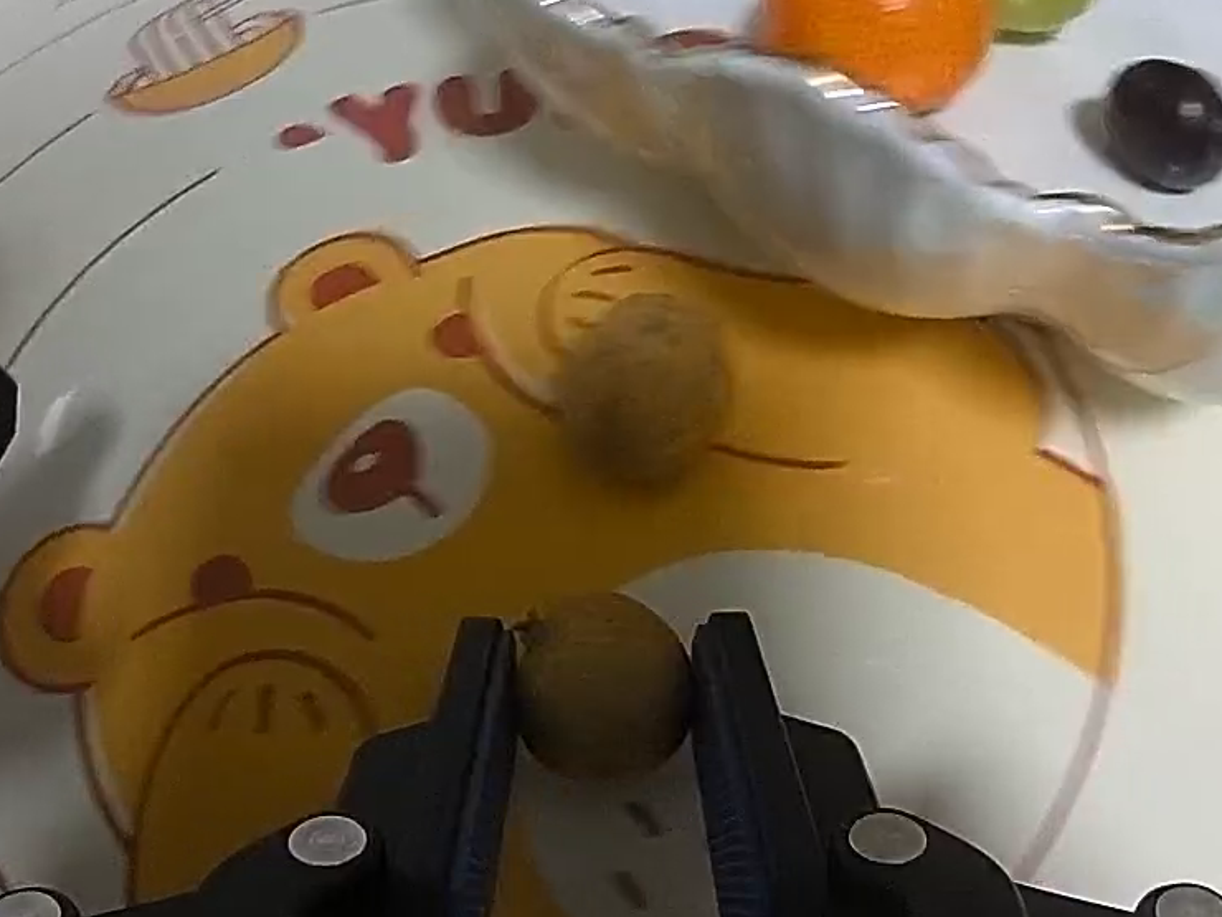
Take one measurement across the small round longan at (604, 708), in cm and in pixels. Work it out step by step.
True size ≈ 2.2 cm
Opposite edges: (601, 592), (607, 780)
Size in the image = √((607 − 601)² + (780 − 592)²) = 188 px
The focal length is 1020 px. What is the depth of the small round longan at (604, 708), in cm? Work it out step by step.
Distance from the camera = focal length × true size ÷ size in the image = 1020 × 2.2 ÷ 188 = 11.9 cm
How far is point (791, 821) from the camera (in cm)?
7.9
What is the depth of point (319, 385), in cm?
16.7
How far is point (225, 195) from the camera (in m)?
0.199
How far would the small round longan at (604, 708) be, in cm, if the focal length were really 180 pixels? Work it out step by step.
Distance from the camera = focal length × true size ÷ size in the image = 180 × 2.2 ÷ 188 = 2.1 cm
